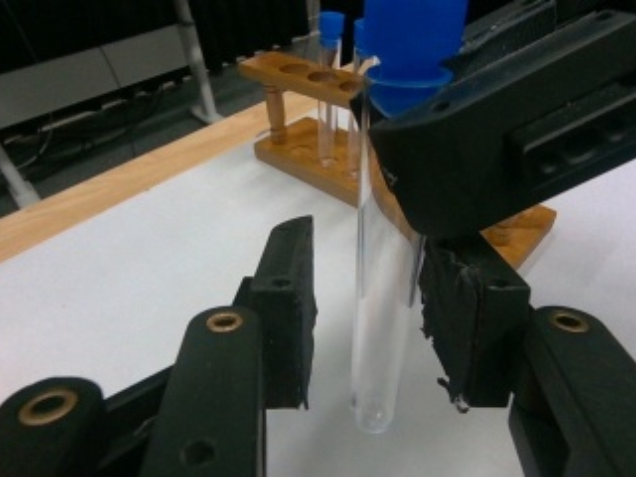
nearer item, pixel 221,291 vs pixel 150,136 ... Pixel 221,291
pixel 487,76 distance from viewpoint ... 3 in
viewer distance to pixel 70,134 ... 74 in
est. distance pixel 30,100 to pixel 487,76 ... 68 in
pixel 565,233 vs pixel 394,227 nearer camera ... Pixel 394,227
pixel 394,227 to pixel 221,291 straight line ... 8 in
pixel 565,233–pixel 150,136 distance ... 72 in
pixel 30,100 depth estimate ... 57 in
